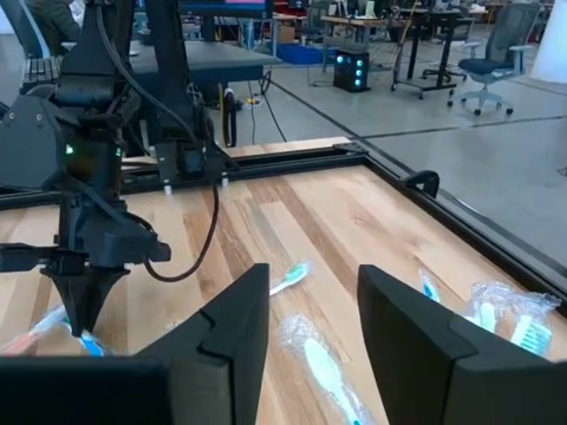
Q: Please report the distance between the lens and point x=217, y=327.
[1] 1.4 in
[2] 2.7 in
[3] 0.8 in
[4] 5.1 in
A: 2
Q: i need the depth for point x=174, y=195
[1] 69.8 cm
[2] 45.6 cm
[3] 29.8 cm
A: 1
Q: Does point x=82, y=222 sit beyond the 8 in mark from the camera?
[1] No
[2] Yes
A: 2
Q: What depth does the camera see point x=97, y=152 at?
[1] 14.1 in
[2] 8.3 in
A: 1
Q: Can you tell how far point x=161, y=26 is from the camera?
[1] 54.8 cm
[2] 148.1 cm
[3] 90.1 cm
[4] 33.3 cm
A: 1
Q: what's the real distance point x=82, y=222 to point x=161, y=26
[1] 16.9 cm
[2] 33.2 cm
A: 2
